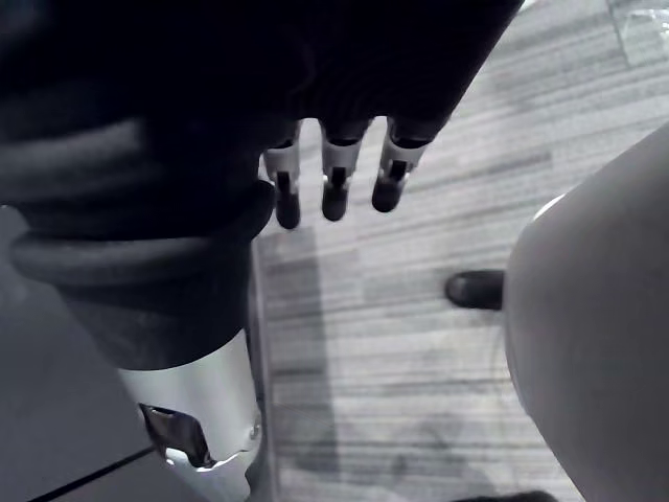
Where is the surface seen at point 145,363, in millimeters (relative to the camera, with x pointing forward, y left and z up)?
(60, 34, -19)

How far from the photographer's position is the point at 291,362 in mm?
629

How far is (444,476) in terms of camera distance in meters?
0.514

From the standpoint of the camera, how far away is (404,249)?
0.575 meters

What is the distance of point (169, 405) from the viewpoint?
0.209 feet

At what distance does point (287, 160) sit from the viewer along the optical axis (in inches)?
5.23

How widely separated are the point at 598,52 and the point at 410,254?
1.457 ft

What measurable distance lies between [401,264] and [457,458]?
33.0 cm

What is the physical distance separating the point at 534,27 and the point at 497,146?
21.5 cm

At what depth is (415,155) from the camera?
137 mm

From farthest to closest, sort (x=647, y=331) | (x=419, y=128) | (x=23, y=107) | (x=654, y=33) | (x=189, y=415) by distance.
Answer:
(x=654, y=33), (x=647, y=331), (x=419, y=128), (x=189, y=415), (x=23, y=107)

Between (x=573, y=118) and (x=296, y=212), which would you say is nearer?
(x=296, y=212)

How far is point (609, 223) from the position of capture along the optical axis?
152mm

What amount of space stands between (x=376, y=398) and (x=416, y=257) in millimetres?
262

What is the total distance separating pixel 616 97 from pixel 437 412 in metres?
0.582

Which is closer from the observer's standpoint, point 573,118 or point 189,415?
point 189,415

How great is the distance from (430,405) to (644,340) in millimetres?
460

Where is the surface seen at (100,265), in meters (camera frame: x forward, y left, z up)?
(0.050, 0.036, 0.000)

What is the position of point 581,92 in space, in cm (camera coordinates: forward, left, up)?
(50.9, -41.6, 27.7)

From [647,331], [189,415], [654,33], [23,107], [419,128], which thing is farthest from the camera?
[654,33]

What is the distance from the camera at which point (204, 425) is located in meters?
0.069

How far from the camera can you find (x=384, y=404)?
560 mm

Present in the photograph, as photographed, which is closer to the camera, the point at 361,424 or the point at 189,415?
the point at 189,415
